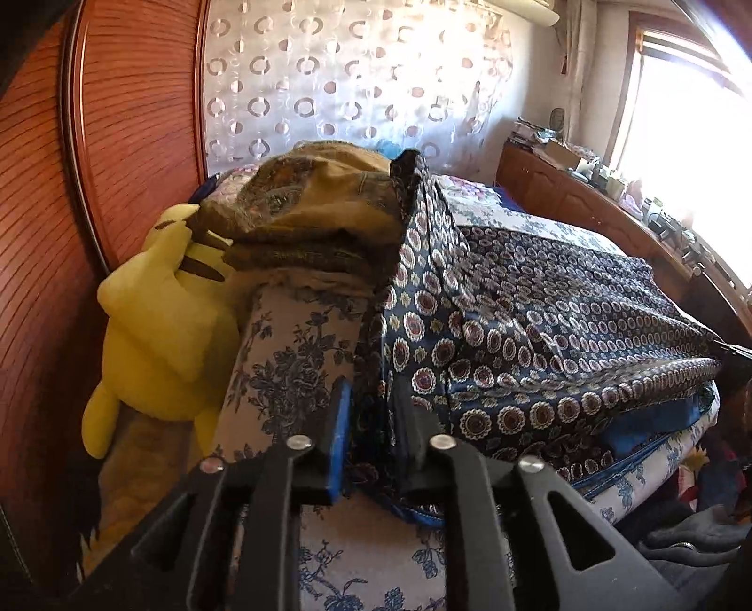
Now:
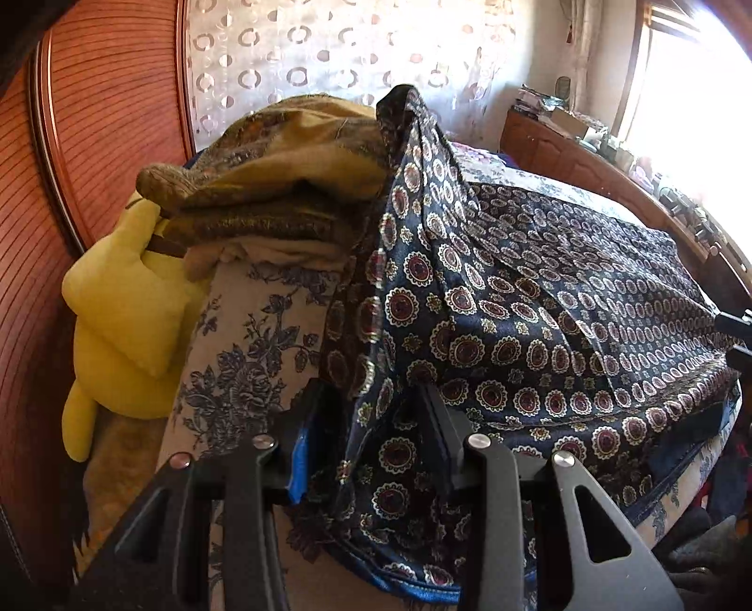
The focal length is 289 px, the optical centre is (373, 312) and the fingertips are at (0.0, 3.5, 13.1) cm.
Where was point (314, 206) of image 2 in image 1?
[346, 247]
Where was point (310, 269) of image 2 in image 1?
[340, 294]
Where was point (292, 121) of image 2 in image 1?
[318, 169]
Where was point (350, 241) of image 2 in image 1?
[371, 277]
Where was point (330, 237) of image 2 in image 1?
[356, 271]
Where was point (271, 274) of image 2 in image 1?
[309, 296]
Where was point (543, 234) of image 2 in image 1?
[520, 267]
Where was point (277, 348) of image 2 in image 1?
[319, 350]
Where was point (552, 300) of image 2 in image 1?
[523, 316]
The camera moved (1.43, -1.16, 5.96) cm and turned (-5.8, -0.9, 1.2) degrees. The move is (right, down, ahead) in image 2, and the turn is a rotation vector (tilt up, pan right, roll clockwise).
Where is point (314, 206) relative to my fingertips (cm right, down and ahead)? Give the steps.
In image 1: (346, 247)
Lens distortion: too large to triangulate
Depth by eye ≈ 14.6 cm
Right of the camera ≈ -3.2 cm
Down from the camera ≈ -5.7 cm
From the fingertips = (right, down, depth) − fingertips = (-3.2, -5.7, 14.6) − (0.0, 3.5, 13.1) = (-3.2, -9.2, 1.5) cm
Between the fingers? no
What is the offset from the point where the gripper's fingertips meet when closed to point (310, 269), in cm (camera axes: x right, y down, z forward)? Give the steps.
In image 1: (340, 294)
Lens distortion: small
Without the rotation = (340, 294) rotated by (5.8, 0.9, -1.2) degrees = (344, 265)
Shift in x = 344 − 310 = 34 px
Pixels from centre = 344 − 373 = -29 px
Depth = (focal length × move right − pixels from centre × move ahead) ÷ shift = (289 × 1.43 − (-29) × 5.96) ÷ 34 = (413.27 − (-172.84)) ÷ 34 = 586.11 ÷ 34 = 17.2 cm
Right of the camera ≈ -3.9 cm
Down from the camera ≈ -2.6 cm
From the fingertips = (right, down, depth) − fingertips = (-3.9, -2.6, 17.2) − (0.0, 3.5, 13.1) = (-3.9, -6.1, 4.1) cm
Between the fingers? no
